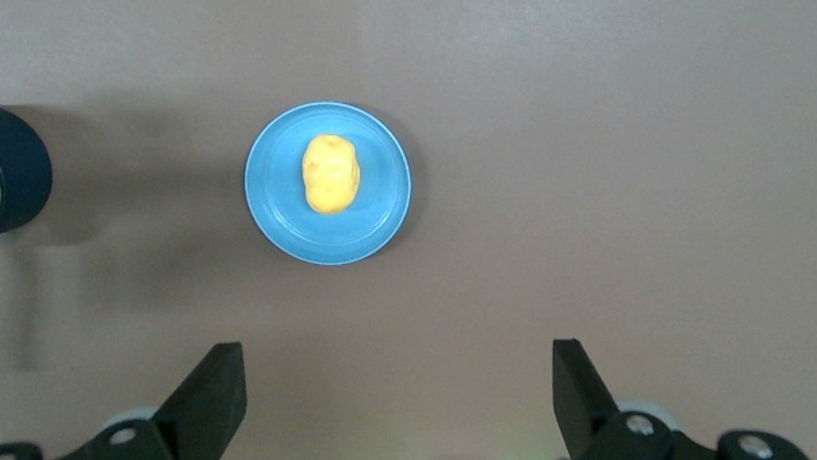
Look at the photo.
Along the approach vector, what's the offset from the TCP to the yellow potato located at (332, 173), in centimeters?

42.6 centimeters

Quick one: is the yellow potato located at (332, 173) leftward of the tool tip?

Yep

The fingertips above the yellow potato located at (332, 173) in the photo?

Nope

